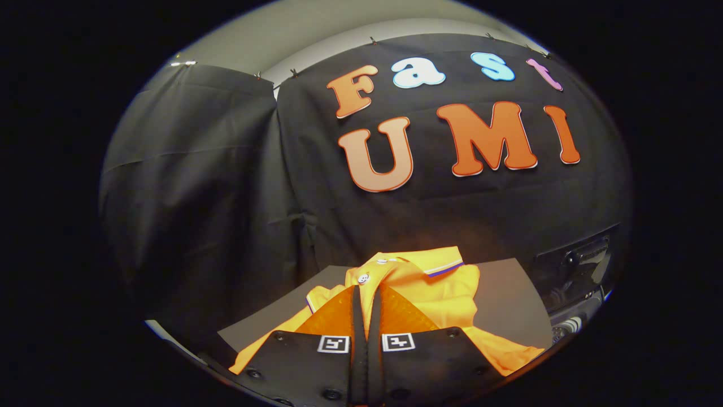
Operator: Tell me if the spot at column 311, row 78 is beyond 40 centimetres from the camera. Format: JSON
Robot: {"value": true}
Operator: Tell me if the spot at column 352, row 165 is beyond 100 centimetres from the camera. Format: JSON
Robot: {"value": false}
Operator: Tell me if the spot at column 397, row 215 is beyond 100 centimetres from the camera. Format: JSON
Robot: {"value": false}
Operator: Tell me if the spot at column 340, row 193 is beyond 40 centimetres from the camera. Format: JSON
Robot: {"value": true}
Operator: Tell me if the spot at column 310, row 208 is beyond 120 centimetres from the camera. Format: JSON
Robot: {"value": false}
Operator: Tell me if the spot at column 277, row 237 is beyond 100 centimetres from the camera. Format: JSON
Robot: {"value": false}
